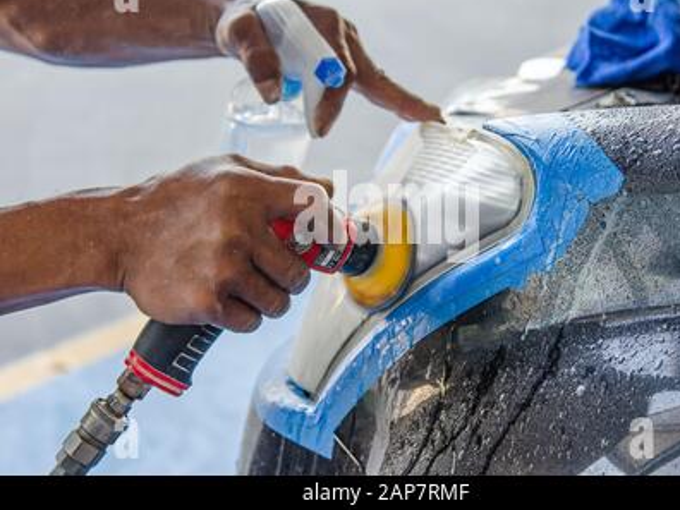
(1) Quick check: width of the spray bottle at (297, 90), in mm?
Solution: 78 mm
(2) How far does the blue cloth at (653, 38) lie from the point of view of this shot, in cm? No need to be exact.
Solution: 168 cm
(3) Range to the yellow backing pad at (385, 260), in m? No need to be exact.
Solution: 1.28 m
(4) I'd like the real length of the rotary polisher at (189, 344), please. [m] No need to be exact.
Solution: 0.34 m
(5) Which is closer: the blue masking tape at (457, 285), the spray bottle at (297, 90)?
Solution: the blue masking tape
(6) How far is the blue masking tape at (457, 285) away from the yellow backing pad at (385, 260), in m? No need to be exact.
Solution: 0.06 m
